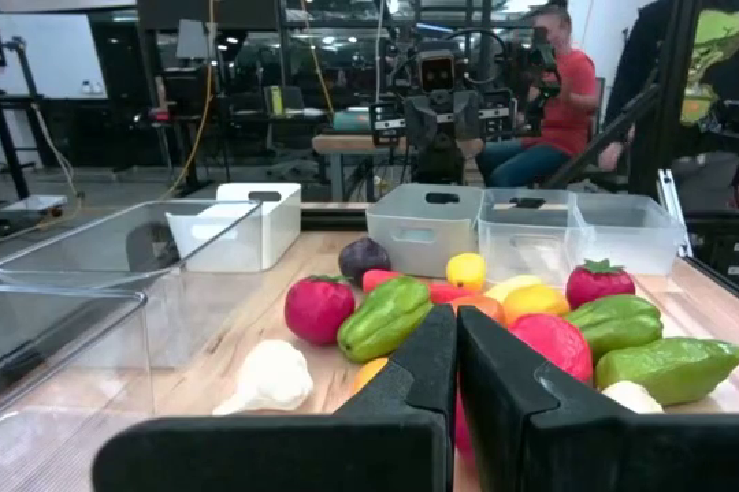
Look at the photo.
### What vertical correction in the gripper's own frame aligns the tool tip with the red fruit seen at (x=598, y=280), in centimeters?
down: 12.2 centimeters

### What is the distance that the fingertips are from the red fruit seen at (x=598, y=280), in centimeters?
37.1 centimeters

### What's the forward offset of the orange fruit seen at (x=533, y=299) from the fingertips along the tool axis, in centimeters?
28.4 centimeters

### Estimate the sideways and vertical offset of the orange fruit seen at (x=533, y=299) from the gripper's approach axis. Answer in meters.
right: 0.102 meters and down: 0.132 meters

